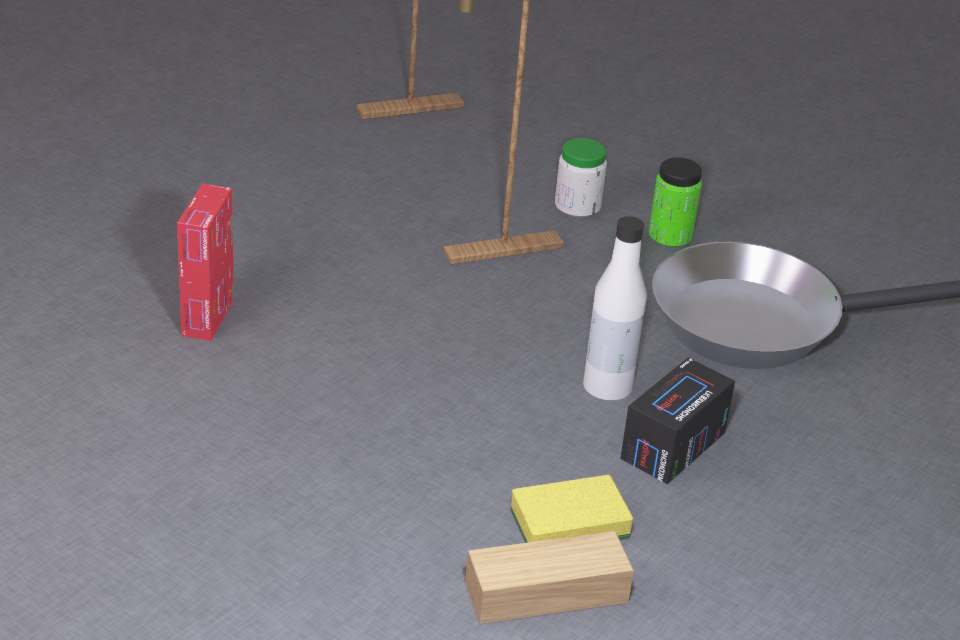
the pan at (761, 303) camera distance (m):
2.2
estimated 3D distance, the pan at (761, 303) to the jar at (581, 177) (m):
0.3
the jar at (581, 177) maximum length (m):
0.1
